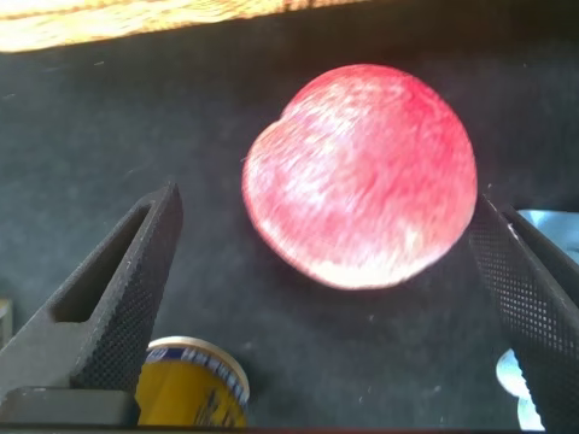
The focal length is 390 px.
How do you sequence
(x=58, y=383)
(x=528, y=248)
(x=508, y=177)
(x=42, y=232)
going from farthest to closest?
(x=42, y=232) > (x=508, y=177) > (x=528, y=248) > (x=58, y=383)

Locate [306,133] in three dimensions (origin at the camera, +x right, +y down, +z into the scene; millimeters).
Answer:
(4, -20, 96)

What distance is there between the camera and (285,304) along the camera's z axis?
0.587ft

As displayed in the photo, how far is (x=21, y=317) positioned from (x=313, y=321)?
0.14 metres

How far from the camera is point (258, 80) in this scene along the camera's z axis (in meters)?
0.14

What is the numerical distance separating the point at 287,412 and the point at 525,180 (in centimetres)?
15.8

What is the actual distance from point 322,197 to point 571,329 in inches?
2.26

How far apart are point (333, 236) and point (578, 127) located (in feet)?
0.37

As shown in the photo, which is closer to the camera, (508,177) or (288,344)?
(508,177)

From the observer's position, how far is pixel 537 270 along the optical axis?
0.09m

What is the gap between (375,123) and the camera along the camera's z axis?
9.1 centimetres

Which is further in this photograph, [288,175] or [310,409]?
[310,409]

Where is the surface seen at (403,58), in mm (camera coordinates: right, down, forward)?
(40, -56, 138)

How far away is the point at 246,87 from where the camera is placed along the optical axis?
0.14 m

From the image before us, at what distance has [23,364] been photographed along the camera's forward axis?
6.9 cm

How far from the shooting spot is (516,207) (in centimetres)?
15.5

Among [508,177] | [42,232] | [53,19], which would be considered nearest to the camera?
[53,19]

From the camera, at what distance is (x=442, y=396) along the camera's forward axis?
0.19m

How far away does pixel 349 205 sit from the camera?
0.09 meters

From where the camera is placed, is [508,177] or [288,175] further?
[508,177]

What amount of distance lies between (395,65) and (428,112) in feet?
0.17

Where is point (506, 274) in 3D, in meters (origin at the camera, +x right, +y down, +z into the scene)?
(0.058, 0.015, 0.103)

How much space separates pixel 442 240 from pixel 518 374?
9.6 cm
